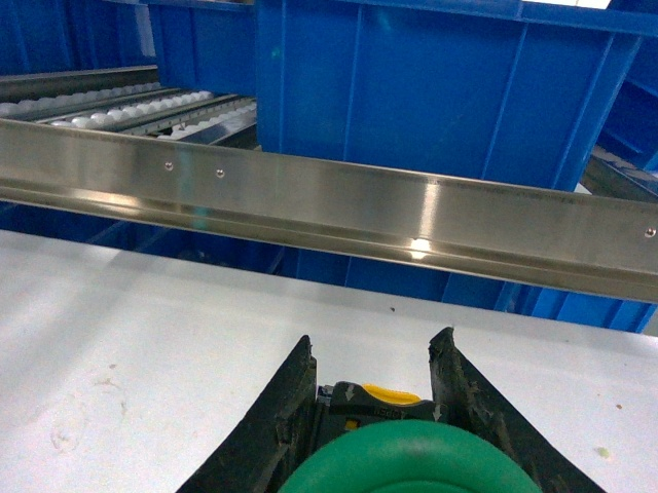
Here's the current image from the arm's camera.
Would you say the spot at (523, 203) or the spot at (50, 72) is farther from the camera?
Answer:
The spot at (50, 72)
Depth reading at the spot at (636, 314)?
Answer:
97.8 centimeters
Going by depth from the camera, is the spot at (506, 78) the nearer one relative to the spot at (340, 231)?
Answer:
Yes
